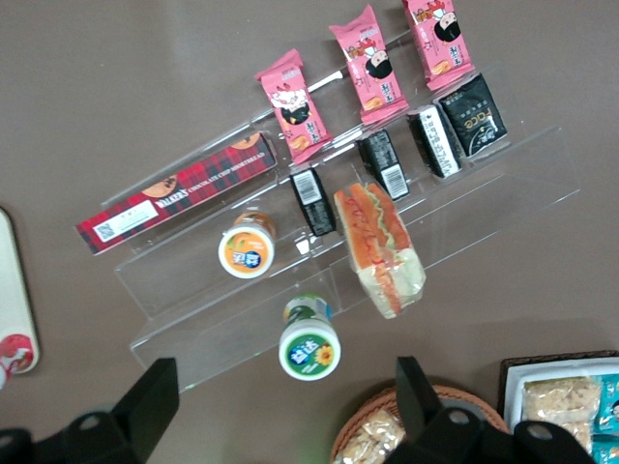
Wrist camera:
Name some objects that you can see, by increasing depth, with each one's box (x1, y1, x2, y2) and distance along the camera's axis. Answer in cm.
- wrapped hot dog sandwich: [335, 184, 426, 319]; 29.8 cm
- white jar green lid: [279, 294, 341, 381]; 33.2 cm
- white jar orange label: [224, 231, 270, 275]; 37.2 cm
- small black packet: [357, 130, 409, 200]; 38.0 cm
- small black packet: [407, 104, 461, 179]; 38.3 cm
- small black packet: [290, 168, 336, 237]; 39.0 cm
- small black packet: [438, 74, 507, 157]; 39.7 cm
- red plaid cookie box: [75, 132, 277, 254]; 41.1 cm
- pink snack packet: [330, 5, 409, 125]; 42.6 cm
- pink snack packet: [402, 0, 475, 91]; 42.9 cm
- pink snack packet: [254, 49, 333, 164]; 43.4 cm
- clear acrylic display stand: [103, 32, 578, 391]; 48.3 cm
- clear plastic snack bag: [335, 410, 404, 464]; 55.3 cm
- clear plastic snack bag: [522, 377, 601, 425]; 58.0 cm
- white tray: [504, 358, 619, 431]; 59.5 cm

